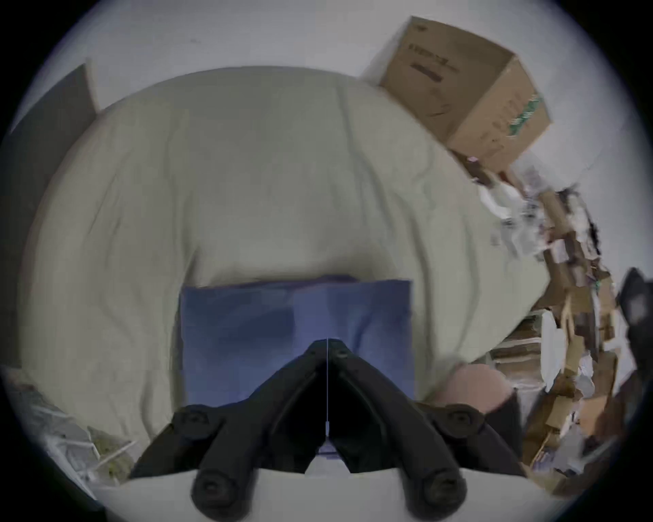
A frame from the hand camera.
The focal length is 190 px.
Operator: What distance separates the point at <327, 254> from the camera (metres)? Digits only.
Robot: 0.239
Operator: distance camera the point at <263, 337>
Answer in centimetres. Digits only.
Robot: 16.7
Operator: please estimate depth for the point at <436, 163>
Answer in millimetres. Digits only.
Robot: 449
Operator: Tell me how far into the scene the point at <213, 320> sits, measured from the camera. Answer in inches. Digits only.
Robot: 6.6
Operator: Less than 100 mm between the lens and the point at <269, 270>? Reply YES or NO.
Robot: NO.
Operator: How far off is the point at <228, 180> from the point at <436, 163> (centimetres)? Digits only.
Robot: 52.6
